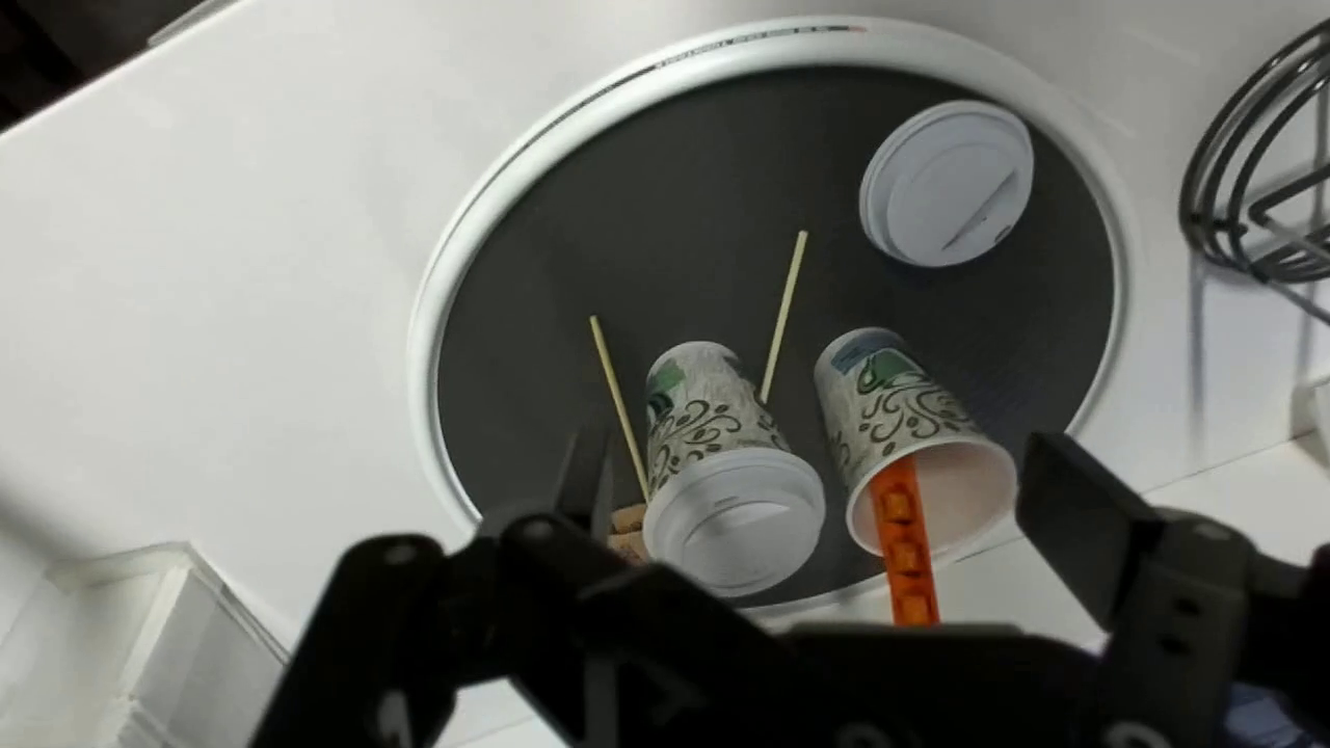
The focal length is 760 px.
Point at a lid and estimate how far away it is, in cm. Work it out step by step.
Location: (943, 190)
Opposite edges: (920, 265), (975, 100)
Apparent size = √((975 - 920)² + (265 - 100)²) = 174 px
Actual size ≈ 8.6 cm
Depth = focal length · actual size / apparent size = 760 · 8.6 / 174 = 37.6 cm
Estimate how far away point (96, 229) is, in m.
0.381
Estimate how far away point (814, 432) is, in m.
0.493
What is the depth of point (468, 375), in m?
0.434
